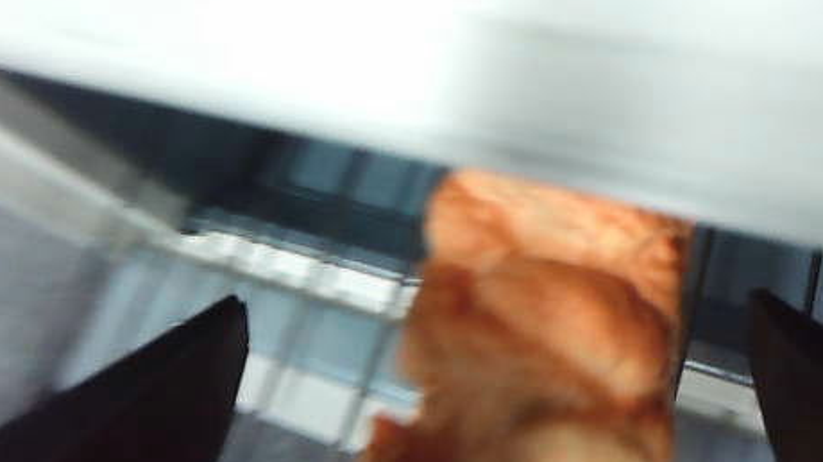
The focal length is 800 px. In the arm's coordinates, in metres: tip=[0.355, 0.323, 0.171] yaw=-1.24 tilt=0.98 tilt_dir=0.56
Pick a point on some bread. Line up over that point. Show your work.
Bread: pixel (537, 400)
Where the gripper would land: (502, 320)
Gap right in the image ~ 0.012 m
Gap up in the image ~ -0.019 m
Image right, in the arm's axes = (cos(yaw), sin(yaw)) = (cos(-1.24), sin(-1.24)) = (0.325, -0.946)
Image up, in the arm's axes = (-sin(yaw), cos(yaw)) = (0.946, 0.325)
Move = gap right * image right + gap up * image up = 0.012 * (0.325, -0.946) + (-0.019) * (0.946, 0.325) = (-0.014, -0.018) m
Goal = tip + move = (0.355, 0.323) + (-0.014, -0.018) = (0.341, 0.305) m
Distance to move = sqrt((-0.014)**2 + (-0.018)**2) = 0.023 m
Lined up to begin with (within 0.02 m)? 0.023 >= 0.02, so no
